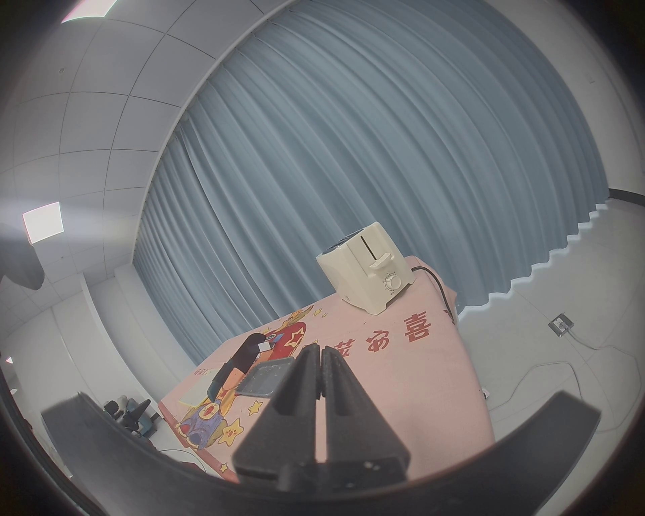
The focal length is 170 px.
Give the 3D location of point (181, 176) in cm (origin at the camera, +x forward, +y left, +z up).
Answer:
(135.9, 141.5, 81.1)

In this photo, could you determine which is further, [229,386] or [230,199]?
[230,199]

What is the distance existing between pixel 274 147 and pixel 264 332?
1.14 meters

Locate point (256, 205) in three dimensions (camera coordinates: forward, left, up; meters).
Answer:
(1.180, 0.471, 0.368)

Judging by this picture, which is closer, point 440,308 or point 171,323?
point 440,308

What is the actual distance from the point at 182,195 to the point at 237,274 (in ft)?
3.40

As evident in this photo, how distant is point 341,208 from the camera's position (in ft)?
3.46

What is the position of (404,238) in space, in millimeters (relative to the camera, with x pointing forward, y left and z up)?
(992, -498, 110)

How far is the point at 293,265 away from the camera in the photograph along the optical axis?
1.25m

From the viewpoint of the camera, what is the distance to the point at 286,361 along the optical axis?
0.36 meters

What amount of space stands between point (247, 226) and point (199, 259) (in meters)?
0.80

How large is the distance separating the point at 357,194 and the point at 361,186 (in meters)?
0.06

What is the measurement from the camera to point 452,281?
0.96 metres

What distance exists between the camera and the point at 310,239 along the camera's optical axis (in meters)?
1.13

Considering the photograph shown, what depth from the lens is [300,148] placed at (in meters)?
1.04

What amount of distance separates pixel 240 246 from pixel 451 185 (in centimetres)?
151.5

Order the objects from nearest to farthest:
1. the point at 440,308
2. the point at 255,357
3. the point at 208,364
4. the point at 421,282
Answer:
the point at 440,308 < the point at 421,282 < the point at 255,357 < the point at 208,364

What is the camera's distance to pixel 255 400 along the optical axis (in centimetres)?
27.8

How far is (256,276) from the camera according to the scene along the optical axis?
1.33 metres

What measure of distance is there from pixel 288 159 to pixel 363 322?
3.583ft

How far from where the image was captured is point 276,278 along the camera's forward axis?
1290mm

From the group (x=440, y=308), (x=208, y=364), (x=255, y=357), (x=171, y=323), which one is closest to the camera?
(x=440, y=308)

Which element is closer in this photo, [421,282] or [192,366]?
[421,282]
